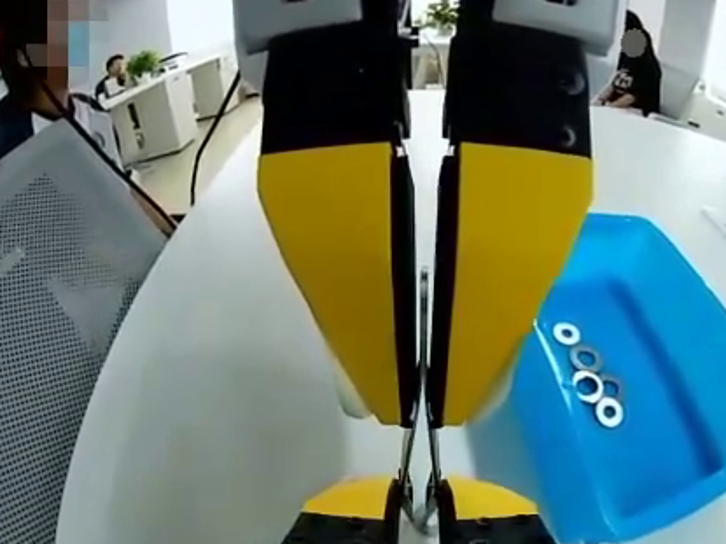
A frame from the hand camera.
Please determine how far apart the surface at (121, 200) and the surface at (480, 284) are. (Unit: centimetres)
33.0
Which is nearer to the camera, would you say: the surface at (670, 459) or the surface at (160, 195)?
surface at (670, 459)
Along the viewing direction, how far away is the surface at (231, 70) (centimetres)?
363.3
Seen from the camera, which is farther off, the surface at (478, 133) or the surface at (121, 200)?
surface at (121, 200)
Estimate the camera's range to the surface at (480, 284). (Unit: centimetres)
5.0
What is the distance between the camera and the surface at (289, 310) (centimetres)?
22.2
Find the real distance, not the image one, between the surface at (478, 133) and the surface at (289, 310). (Unit: centimetres)
19.0
